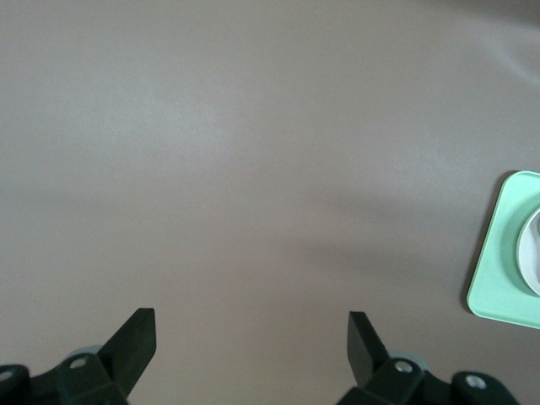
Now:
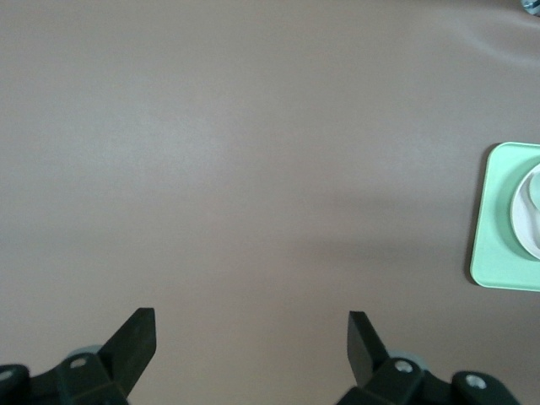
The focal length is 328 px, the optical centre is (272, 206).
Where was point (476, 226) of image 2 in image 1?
[479, 253]
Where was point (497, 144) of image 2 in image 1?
[514, 172]
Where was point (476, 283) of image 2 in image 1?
[470, 311]
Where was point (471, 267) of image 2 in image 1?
[468, 294]
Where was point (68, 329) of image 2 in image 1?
[44, 307]
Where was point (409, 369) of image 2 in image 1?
on the gripper
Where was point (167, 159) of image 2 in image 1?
[167, 143]
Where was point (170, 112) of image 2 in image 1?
[177, 94]
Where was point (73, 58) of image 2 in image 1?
[79, 23]
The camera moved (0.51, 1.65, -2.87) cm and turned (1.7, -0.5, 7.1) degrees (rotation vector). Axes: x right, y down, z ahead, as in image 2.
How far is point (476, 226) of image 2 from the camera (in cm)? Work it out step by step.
In image 1: (479, 253)
Lens distortion: small
Corrected for the turn = (479, 253) rotated by (-1.7, 0.5, -7.1) degrees = (489, 237)
Disparity in x = 489 - 476 = 13 px
Pixels from centre = 489 - 272 = 217 px
Depth = (focal length * move right - pixels from centre * move ahead) / disparity = (328 * 0.51 - 217 * (-2.87)) / 13 = (167.28 - (-622.79)) / 13 = 790.07 / 13 = 60.8 cm
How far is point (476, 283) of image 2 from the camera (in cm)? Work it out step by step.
In image 1: (470, 311)
Lens distortion: small
Corrected for the turn = (470, 311) rotated by (-1.7, 0.5, -7.1) degrees = (488, 296)
Disparity in y = 296 - 283 = 13 px
Pixels from centre = 296 - 206 = 90 px
Depth = (focal length * move down - pixels from centre * move ahead) / disparity = (328 * 1.65 - 90 * (-2.87)) / 13 = (541.2 - (-258.3)) / 13 = 799.5 / 13 = 61.5 cm
